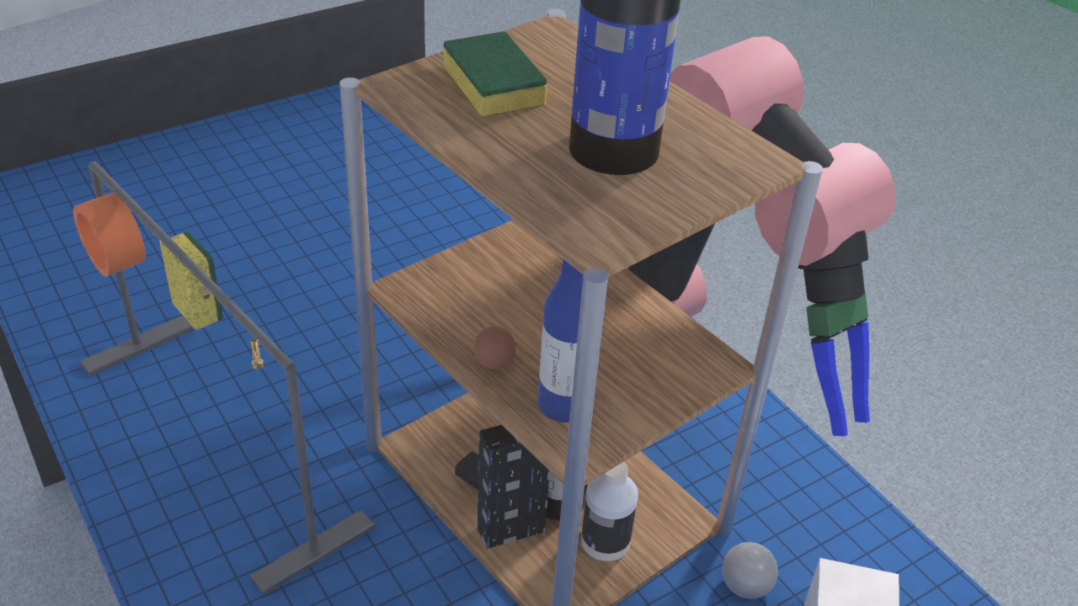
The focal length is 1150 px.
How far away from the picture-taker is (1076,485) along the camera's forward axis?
2.600m

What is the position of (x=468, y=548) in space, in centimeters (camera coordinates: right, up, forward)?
(-8.8, -30.6, 143.3)

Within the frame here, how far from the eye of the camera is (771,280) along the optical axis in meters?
3.100

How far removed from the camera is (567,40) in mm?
1280

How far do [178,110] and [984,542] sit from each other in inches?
73.45

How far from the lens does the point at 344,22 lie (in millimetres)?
2188

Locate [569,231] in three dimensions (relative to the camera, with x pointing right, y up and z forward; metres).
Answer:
(0.027, 0.063, 1.016)

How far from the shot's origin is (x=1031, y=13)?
440.3cm

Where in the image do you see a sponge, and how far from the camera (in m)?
[494, 73], 1.159 m

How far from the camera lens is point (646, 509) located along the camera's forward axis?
58.48 inches

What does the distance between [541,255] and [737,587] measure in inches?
18.34

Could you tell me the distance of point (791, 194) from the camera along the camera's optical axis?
4.221 ft

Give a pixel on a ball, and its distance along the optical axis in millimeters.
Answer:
(494, 347), 1243 millimeters

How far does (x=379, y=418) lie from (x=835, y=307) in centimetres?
60.2

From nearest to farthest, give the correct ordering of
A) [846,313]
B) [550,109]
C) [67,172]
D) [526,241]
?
[550,109]
[846,313]
[526,241]
[67,172]

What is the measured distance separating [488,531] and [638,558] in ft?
0.624

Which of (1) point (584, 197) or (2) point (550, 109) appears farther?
(2) point (550, 109)

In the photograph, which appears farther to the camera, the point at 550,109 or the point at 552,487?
the point at 552,487

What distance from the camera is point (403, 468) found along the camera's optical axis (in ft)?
4.980
